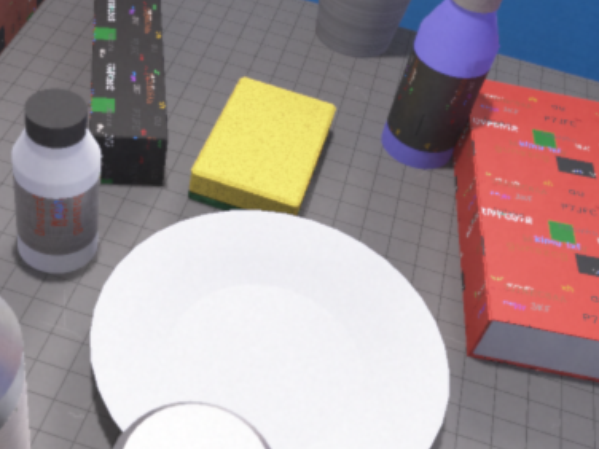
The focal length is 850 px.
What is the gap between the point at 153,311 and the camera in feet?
1.44

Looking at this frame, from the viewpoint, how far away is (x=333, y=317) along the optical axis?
1.540ft

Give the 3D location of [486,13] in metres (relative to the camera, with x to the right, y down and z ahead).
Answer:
(0.109, -0.123, 0.507)

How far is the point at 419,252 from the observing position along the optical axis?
52.3 centimetres

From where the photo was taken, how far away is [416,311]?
1.515ft

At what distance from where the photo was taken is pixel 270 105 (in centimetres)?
55.3

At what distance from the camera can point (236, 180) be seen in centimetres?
49.9

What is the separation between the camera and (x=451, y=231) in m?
0.54

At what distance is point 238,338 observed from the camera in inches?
17.57

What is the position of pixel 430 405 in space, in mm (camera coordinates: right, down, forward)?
(64, 89, 422)

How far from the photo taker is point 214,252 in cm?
47.2

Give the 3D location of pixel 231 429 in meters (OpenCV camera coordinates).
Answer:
(-0.021, 0.064, 0.262)
